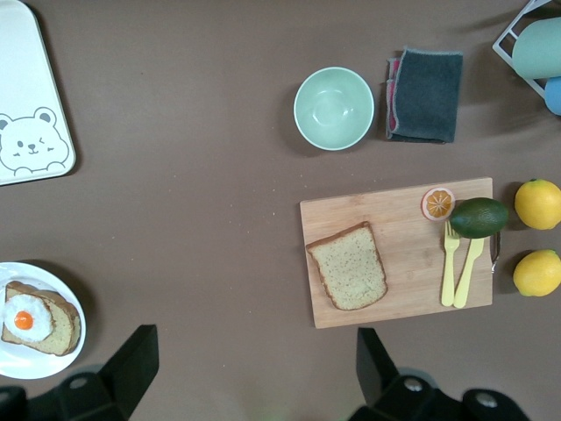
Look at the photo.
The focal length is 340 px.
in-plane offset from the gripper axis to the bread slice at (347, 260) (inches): right 5.0 / down 2.8
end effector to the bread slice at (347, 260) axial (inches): 16.2
